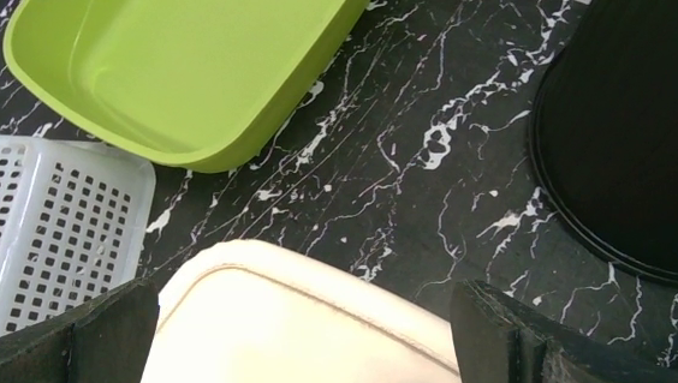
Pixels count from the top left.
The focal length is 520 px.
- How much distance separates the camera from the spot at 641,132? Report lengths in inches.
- 11.2 in
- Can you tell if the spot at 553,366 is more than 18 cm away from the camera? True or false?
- False
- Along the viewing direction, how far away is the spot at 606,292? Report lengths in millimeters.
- 377 mm
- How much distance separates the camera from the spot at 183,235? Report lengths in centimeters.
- 45.6 cm
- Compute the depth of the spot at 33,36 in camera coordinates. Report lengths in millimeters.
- 490 mm
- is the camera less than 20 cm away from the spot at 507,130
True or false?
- False
